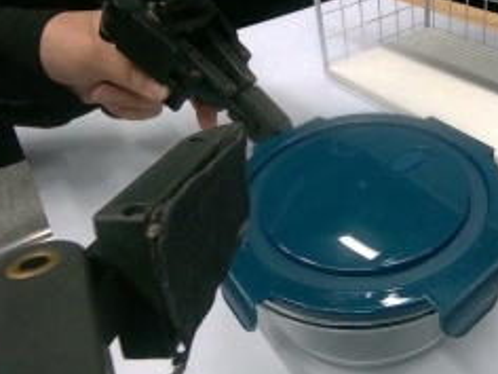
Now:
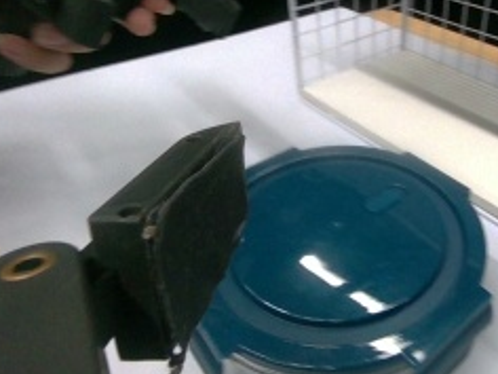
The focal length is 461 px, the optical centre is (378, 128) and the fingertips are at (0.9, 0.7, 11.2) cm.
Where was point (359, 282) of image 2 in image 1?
[383, 235]
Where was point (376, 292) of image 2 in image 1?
[401, 244]
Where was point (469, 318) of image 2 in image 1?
[494, 265]
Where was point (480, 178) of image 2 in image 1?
out of view
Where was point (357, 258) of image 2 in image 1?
[381, 214]
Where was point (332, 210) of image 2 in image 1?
[357, 171]
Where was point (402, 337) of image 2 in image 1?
[427, 283]
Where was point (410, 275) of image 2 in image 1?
[434, 228]
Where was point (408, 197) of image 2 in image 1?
[432, 157]
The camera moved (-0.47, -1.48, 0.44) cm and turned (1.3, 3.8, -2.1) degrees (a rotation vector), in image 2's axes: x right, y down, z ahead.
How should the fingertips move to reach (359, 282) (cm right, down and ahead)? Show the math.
Match in image 1: (383, 235)
Lens distortion: small
With the camera's turn undone = (383, 235) rotated by (-1.3, -3.8, 2.1) degrees = (348, 246)
Parallax in y = 246 - 282 = -36 px
Pixels from centre = 246 - 128 = 118 px
Depth = (focal length × move down - pixels from centre × move ahead) / parallax = (461 × (-1.48) - 118 × 0.44) / (-36) = (-682.28 - 51.92) / (-36) = -734.2 / (-36) = 20.4 cm
Right of the camera = (x - centre x) × depth / focal length = (359 - 378) × 20.4 / 461 = -0.8 cm
Down from the camera = (y - centre y) × depth / focal length = (282 - 128) × 20.4 / 461 = 6.8 cm
From the fingertips = (right, down, depth) - fingertips = (-0.8, 6.8, 20.4) - (0.9, 0.7, 11.2) = (-1.7, 6.1, 9.2) cm
Would closing now pinch that exact spot? no
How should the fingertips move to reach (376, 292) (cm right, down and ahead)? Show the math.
Match in image 1: (401, 244)
Lens distortion: small
With the camera's turn undone = (401, 244) rotated by (-1.3, -3.8, 2.1) degrees = (366, 255)
Parallax in y = 255 - 292 = -37 px
Pixels from centre = 255 - 128 = 127 px
Depth = (focal length × move down - pixels from centre × move ahead) / parallax = (461 × (-1.48) - 127 × 0.44) / (-37) = (-682.28 - 55.88) / (-37) = -738.16 / (-37) = 20.0 cm
Right of the camera = (x - centre x) × depth / focal length = (376 - 378) × 20.0 / 461 = -0.1 cm
Down from the camera = (y - centre y) × depth / focal length = (292 - 128) × 20.0 / 461 = 7.1 cm
From the fingertips = (right, down, depth) - fingertips = (-0.1, 7.1, 20.0) - (0.9, 0.7, 11.2) = (-1.0, 6.4, 8.8) cm
Would closing now pinch that exact spot? no
